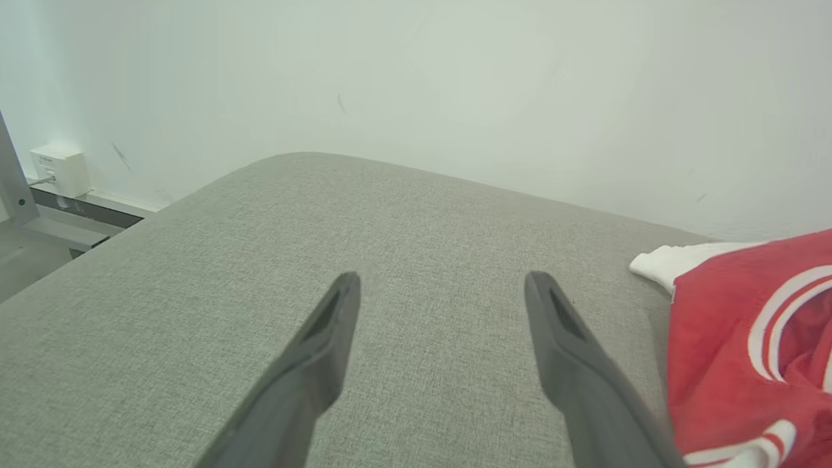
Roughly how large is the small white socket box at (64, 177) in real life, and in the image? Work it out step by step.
Actual size ~ 11.3 cm
Edges: (53, 143), (71, 197)
Apparent size = sqrt((71 - 53)**2 + (197 - 143)**2) = 57 px
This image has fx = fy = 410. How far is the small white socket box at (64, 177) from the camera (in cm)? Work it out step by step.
Distance from the camera = focal length * actual size / apparent size = 410 * 11.3 / 57 = 81.3 cm
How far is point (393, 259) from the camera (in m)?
0.317
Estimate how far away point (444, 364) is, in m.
0.242
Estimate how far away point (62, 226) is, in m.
0.732
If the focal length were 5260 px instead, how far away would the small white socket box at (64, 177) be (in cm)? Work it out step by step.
Distance from the camera = focal length * actual size / apparent size = 5260 * 11.3 / 57 = 1042.8 cm
